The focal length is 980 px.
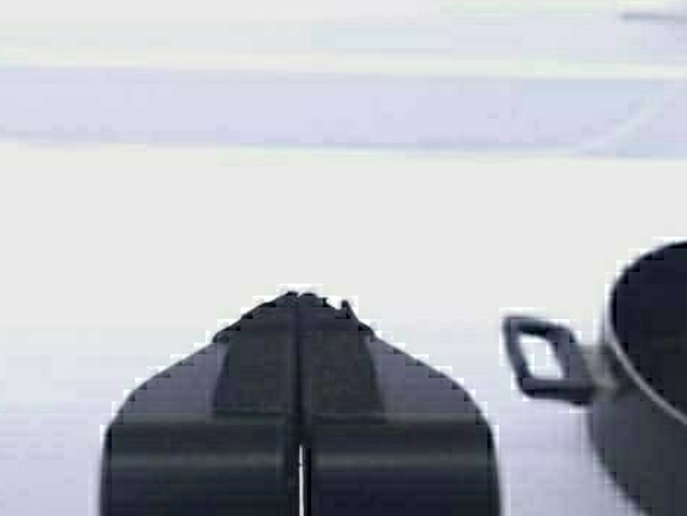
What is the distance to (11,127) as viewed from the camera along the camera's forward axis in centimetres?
94.0

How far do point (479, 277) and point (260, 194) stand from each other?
8.75 inches

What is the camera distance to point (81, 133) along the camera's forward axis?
0.94m

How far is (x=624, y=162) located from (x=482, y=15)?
0.20 metres

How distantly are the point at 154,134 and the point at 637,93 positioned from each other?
18.16 inches

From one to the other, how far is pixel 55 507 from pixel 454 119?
1.758ft

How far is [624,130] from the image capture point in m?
0.96

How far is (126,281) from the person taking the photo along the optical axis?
2.569 ft

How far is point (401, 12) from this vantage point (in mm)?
915

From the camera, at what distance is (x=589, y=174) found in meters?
0.94

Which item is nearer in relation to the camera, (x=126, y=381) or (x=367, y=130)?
(x=126, y=381)

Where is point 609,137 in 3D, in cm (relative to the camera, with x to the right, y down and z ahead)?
(25.8, -11.7, 96.1)

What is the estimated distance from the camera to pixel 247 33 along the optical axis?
92.3 centimetres

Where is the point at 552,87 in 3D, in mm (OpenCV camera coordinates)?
(196, -160, 932)

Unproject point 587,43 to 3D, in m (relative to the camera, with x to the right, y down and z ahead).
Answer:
(0.229, -0.202, 0.934)

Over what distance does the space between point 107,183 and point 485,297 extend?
0.37 m

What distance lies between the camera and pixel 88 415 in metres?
0.66

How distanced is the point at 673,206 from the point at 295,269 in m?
0.36

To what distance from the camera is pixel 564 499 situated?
24.00 inches

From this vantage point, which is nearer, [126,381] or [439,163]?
[126,381]
